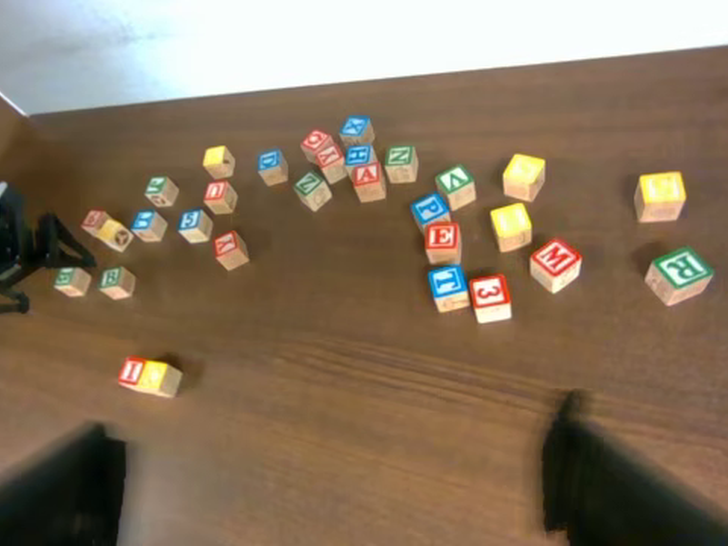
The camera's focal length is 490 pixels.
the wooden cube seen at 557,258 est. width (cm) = 4.0
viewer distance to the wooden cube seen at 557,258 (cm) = 42.9
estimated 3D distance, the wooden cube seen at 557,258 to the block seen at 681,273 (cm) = 9.0
